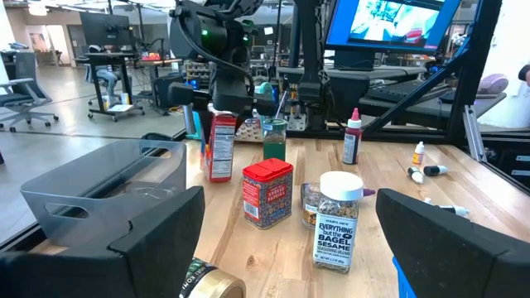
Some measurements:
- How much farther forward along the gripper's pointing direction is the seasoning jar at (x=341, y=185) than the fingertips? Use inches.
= 7
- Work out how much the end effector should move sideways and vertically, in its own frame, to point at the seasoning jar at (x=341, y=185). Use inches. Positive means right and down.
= +3, +3
